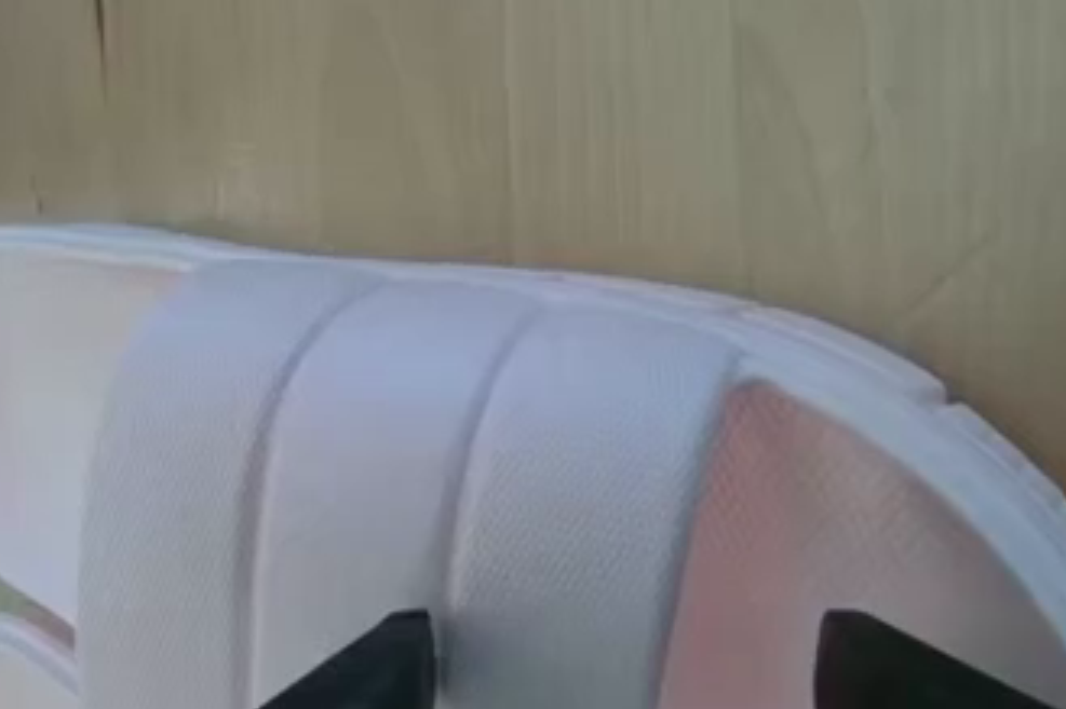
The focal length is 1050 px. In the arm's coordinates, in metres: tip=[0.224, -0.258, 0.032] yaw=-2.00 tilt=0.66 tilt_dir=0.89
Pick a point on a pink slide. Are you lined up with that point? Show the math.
Pink slide: pixel (633, 574)
Spot straight below the gripper: (599, 661)
Gap right in the image ~ 0.003 m
Gap up in the image ~ 0.010 m
Image right, in the arm's axes = (cos(yaw), sin(yaw)) = (cos(-2.00), sin(-2.00)) = (-0.416, -0.909)
Image up, in the arm's axes = (-sin(yaw), cos(yaw)) = (0.909, -0.416)
Move = gap right * image right + gap up * image up = 0.003 * (-0.416, -0.909) + 0.010 * (0.909, -0.416) = (0.008, -0.007) m
Target = tip + move = (0.224, -0.258) + (0.008, -0.007) = (0.232, -0.265) m
Distance to move = sqrt(0.008**2 + (-0.007)**2) = 0.011 m
Lined up (within 0.02 m)? 0.011 < 0.02, so yes
